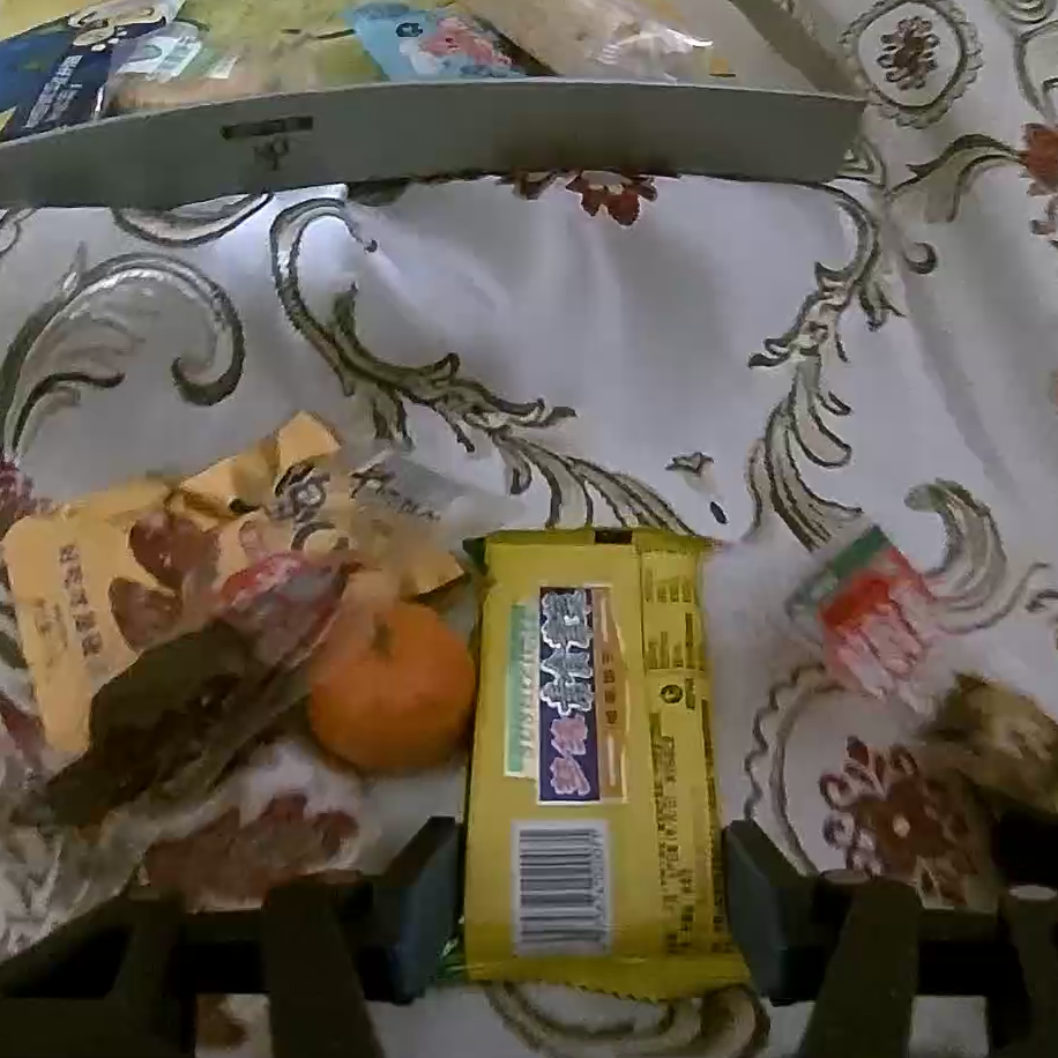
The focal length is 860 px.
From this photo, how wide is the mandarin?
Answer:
around 1.4 inches
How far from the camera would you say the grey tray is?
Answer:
around 7.5 inches
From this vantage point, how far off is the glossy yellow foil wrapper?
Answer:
around 6.3 inches
